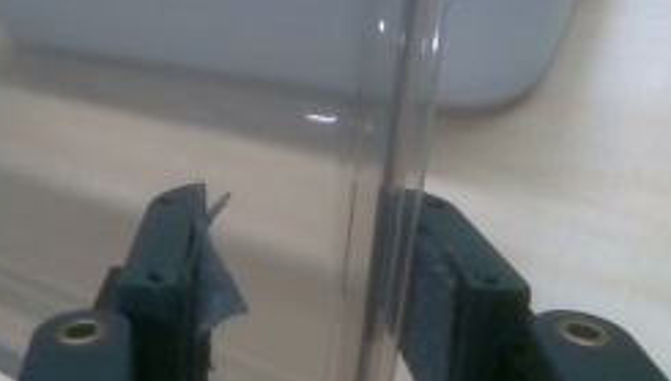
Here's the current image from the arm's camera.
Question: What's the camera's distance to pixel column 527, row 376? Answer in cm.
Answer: 7.1 centimetres

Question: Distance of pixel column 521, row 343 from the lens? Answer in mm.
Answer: 75 millimetres

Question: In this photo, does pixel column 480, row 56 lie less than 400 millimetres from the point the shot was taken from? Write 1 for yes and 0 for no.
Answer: 1

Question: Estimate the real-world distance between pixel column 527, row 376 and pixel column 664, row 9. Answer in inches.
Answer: 8.9 inches

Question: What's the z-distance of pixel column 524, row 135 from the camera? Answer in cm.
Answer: 22.8 centimetres

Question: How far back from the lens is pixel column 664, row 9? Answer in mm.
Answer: 252 millimetres

